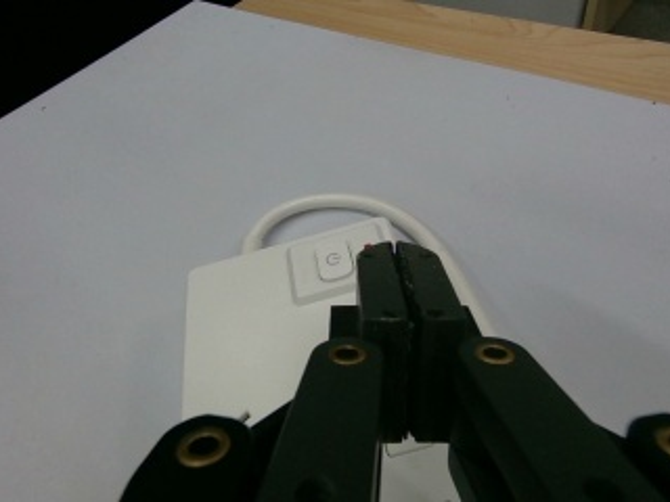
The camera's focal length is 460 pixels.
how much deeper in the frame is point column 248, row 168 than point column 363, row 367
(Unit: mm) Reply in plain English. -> About 194 mm further away.
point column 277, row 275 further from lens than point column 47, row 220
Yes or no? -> no
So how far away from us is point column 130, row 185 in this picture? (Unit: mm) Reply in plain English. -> About 276 mm from the camera.
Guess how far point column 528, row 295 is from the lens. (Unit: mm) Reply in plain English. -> Point column 528, row 295 sits about 175 mm away.
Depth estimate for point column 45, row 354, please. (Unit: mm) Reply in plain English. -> About 208 mm from the camera.
